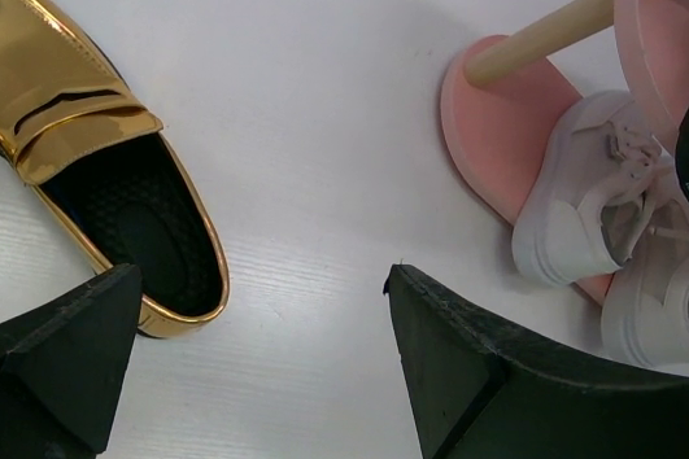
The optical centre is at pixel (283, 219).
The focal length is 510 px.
I'm trying to figure out where the white sneaker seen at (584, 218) is compared to the tips of the gripper fingers. Can you give me x, y, z in meters? The axes follow the camera: x right, y down, z forward.
(0.257, -0.017, 0.272)

Please determine the vector pointing from the gripper's fingertips to the shiny gold pointed shoe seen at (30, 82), with components in meters along the camera axes (x right, y down, z forward).
(-0.137, -0.094, 0.134)

